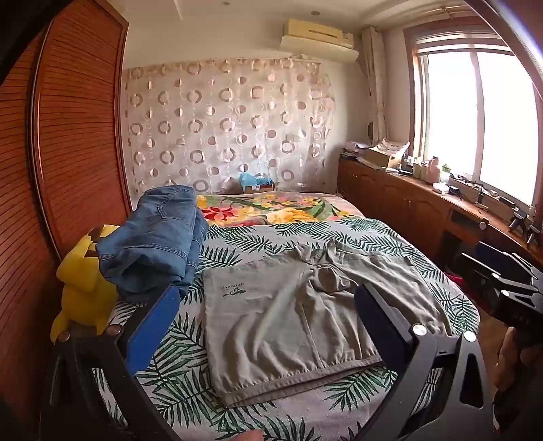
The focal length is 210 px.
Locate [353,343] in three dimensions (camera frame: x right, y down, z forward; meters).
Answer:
(0.114, 0.151, 0.227)

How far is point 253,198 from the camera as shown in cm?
144.4

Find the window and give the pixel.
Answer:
(481,112)

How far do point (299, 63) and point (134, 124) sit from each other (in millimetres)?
1769

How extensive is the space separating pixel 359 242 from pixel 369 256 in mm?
65

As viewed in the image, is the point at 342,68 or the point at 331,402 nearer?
the point at 331,402

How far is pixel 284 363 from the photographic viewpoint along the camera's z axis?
211 mm

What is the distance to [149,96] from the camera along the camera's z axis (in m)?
1.512

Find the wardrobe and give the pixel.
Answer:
[78, 129]

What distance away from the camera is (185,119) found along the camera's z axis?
170.8 cm

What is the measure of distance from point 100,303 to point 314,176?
2.177 m

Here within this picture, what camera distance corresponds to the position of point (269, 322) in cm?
27.1

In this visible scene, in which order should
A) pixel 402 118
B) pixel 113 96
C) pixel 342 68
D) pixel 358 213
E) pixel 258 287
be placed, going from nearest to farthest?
1. pixel 258 287
2. pixel 113 96
3. pixel 358 213
4. pixel 402 118
5. pixel 342 68

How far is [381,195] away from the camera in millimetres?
1599

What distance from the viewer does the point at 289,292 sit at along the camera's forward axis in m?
0.324

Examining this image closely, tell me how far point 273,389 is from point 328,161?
2266mm

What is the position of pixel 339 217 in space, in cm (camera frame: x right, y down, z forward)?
(44.5, -6.3, 122.4)

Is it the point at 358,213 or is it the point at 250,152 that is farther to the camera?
the point at 250,152

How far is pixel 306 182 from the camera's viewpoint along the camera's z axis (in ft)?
7.238
